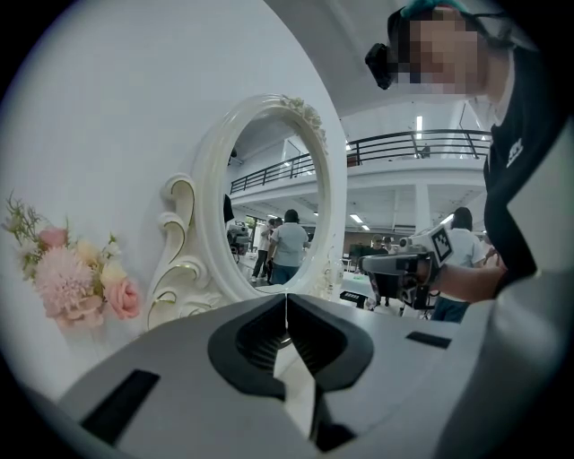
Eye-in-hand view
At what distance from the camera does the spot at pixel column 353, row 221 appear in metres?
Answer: 4.54 m
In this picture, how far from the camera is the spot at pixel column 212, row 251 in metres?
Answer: 0.21 m
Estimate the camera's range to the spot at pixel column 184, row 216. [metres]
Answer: 0.18 m
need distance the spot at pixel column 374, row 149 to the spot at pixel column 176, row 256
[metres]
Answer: 4.06 m
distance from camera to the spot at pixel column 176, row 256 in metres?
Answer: 0.17 m
